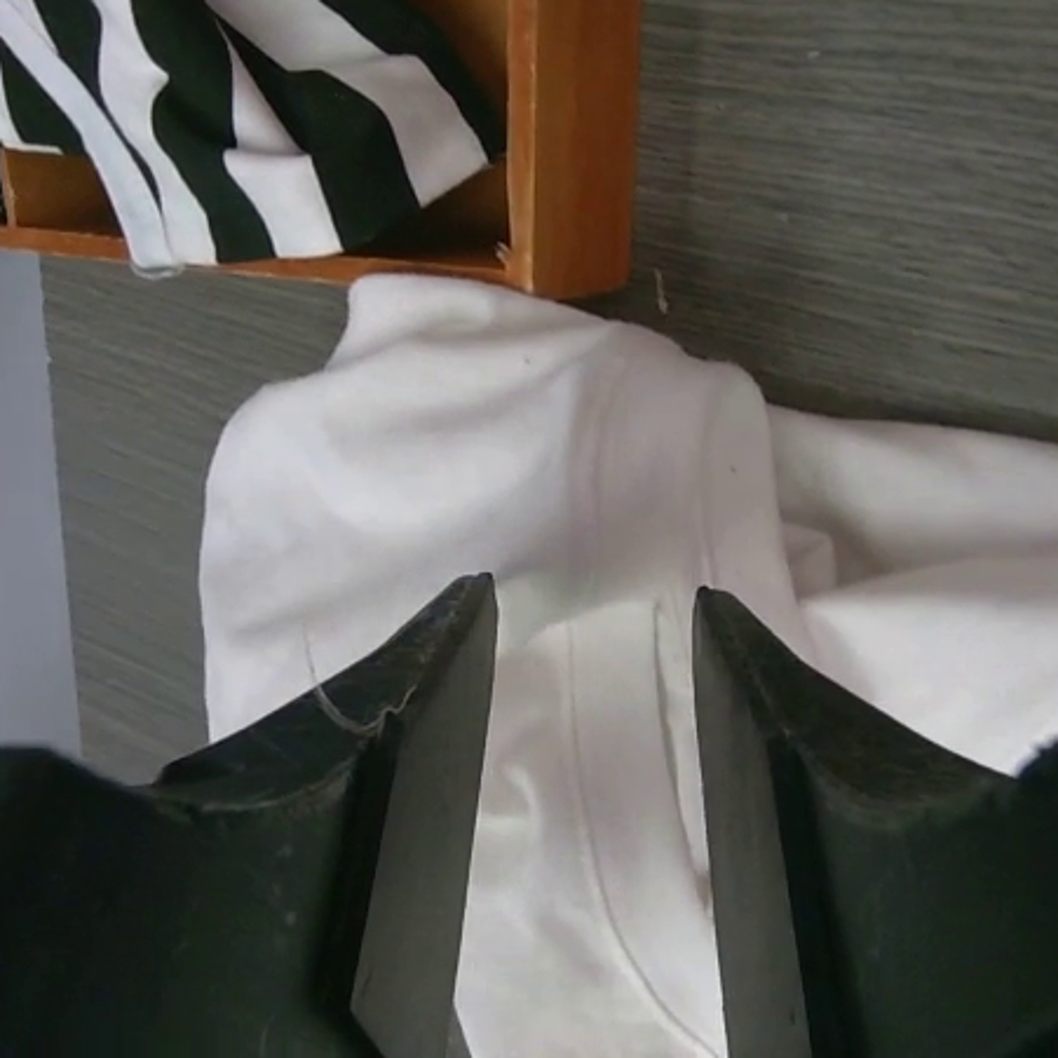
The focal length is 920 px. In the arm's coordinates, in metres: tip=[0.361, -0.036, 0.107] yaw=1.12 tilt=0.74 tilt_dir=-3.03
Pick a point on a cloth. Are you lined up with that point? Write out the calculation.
Cloth: pixel (1016, 594)
Going straight down, the gripper lands at: (681, 533)
Error right in the image ≈ 0.062 m
Error up in the image ≈ -0.010 m
Image right, in the arm's axes = (cos(yaw), sin(yaw)) = (cos(1.12), sin(1.12)) = (0.436, 0.900)
Image up, in the arm's axes = (-sin(yaw), cos(yaw)) = (-0.900, 0.436)
Move = error right · image right + error up · image up = 0.062 · (0.436, 0.900) + (-0.010) · (-0.900, 0.436) = (0.036, 0.051) m
Goal = tip + move = (0.361, -0.036) + (0.036, 0.051) = (0.397, 0.015) m
Length of the move = √(0.036² + 0.051²) = 0.062 m
Lined up (within 0.02 m)? 0.062 ≥ 0.02, so no
